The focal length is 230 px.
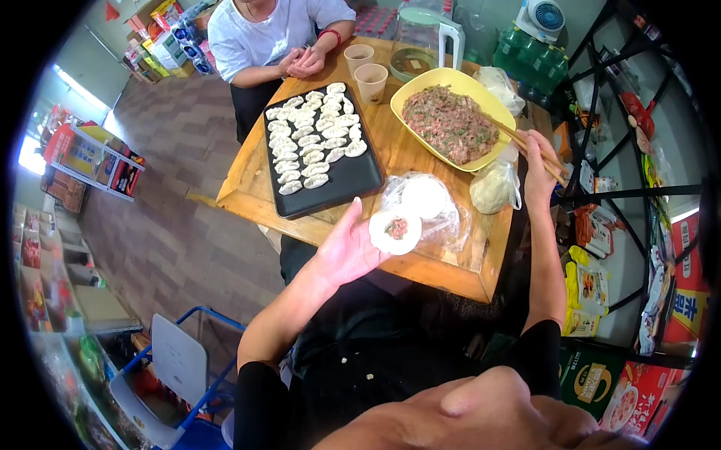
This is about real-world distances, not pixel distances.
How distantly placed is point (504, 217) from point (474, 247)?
105 millimetres

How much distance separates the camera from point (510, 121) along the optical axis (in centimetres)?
38.4

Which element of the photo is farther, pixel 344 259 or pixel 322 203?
pixel 322 203

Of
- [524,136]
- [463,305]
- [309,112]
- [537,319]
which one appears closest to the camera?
[524,136]

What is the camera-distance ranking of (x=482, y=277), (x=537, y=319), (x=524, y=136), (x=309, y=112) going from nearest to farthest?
(x=524, y=136), (x=537, y=319), (x=482, y=277), (x=309, y=112)

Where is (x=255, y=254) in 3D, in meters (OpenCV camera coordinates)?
(-0.577, 0.133, 1.112)

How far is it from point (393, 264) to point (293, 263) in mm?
201

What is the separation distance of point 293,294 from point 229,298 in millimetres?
979

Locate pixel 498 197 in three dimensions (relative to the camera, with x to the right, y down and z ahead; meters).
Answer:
(0.259, -0.062, 0.395)

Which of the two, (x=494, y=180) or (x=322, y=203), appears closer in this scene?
(x=494, y=180)

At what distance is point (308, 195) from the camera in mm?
458

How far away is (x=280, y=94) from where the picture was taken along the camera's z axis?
530 mm

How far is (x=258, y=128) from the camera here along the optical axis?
50.3 cm

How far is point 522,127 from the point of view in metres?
0.833

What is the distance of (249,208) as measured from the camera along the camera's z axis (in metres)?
0.468

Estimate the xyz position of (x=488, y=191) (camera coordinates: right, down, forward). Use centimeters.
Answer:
(23.7, -7.3, 39.9)

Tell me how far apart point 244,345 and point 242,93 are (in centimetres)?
73.2

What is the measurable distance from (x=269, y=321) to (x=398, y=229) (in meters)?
0.246

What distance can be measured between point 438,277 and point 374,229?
183 mm

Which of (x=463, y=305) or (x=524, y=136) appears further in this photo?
(x=463, y=305)

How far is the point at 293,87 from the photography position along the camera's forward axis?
53.4 cm

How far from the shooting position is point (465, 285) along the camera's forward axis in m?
0.424

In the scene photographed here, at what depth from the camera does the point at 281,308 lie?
323mm
